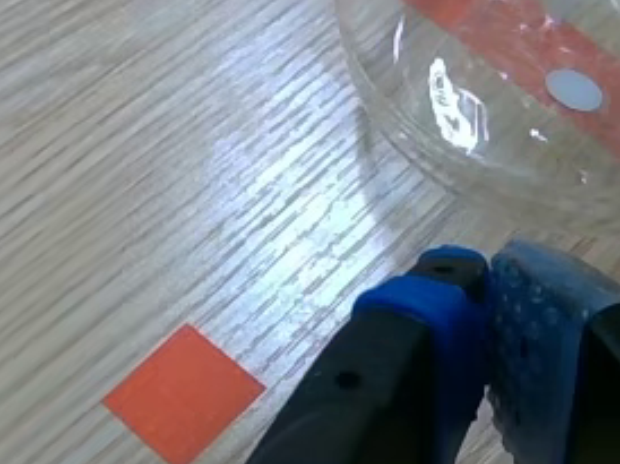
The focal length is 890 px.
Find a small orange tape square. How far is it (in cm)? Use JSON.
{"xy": [188, 390], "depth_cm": 15.2}
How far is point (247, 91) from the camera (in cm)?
18.4
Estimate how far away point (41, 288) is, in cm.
16.2
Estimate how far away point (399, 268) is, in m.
0.164
